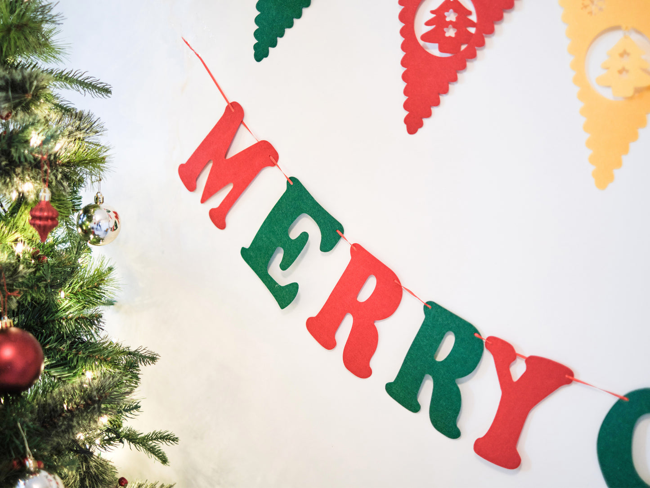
Need depth of the silver ball ornament seen at [98, 222] from the camera. Give it in inches. Leave out the unit.
=> 26.3
Could you check which is nearer to the camera, point [347, 311] or point [568, 388]?
=> point [568, 388]
How far does point [337, 325] lie from the point of view of this shot? Give it in inches. Leave out the unit.
=> 27.6
Depth to point [338, 281], please. Give it in inches. Leave out the unit.
=> 27.8
